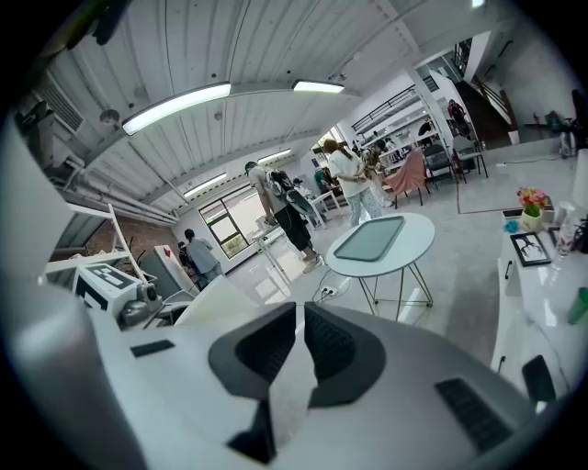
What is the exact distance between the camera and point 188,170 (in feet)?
8.214

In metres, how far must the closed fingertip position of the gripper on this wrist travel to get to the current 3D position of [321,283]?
1.612

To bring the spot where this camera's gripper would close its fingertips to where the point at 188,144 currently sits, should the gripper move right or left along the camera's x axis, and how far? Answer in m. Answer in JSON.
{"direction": "left", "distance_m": 1.941}

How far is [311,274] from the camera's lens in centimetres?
189.0

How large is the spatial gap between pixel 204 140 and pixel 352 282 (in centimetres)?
328.7

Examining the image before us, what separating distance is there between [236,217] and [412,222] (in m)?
4.929

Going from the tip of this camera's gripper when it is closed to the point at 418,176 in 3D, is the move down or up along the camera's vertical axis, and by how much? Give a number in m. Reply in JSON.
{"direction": "up", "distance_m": 0.936}

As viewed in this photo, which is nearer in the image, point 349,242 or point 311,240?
point 349,242

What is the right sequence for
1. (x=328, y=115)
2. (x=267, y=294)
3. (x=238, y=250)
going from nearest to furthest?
(x=267, y=294) < (x=328, y=115) < (x=238, y=250)

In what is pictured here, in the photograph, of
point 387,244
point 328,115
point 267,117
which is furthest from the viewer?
point 328,115

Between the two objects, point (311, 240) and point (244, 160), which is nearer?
point (311, 240)

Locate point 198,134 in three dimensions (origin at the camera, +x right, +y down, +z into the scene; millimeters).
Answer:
(-1716, -1702, 1781)

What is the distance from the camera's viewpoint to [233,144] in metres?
2.697

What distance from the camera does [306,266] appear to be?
81.14 inches

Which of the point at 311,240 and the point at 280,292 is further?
the point at 311,240

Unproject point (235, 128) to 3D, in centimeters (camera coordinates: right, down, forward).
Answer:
(-124.1, -207.5, 221.1)

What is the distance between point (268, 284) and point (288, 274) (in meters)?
0.396

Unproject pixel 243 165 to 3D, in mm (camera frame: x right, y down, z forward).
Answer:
(-1731, -2105, 3903)

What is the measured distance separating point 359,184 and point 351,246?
1444 millimetres

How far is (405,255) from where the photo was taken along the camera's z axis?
376mm

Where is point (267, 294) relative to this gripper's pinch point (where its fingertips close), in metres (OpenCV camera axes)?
(-0.474, 0.899, 1.929)

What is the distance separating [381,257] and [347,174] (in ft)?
5.085

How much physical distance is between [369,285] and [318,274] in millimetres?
765

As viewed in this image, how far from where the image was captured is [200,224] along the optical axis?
413.2 centimetres

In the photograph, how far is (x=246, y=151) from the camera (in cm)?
312.9

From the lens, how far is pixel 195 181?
307.9cm

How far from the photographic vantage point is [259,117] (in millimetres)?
2290
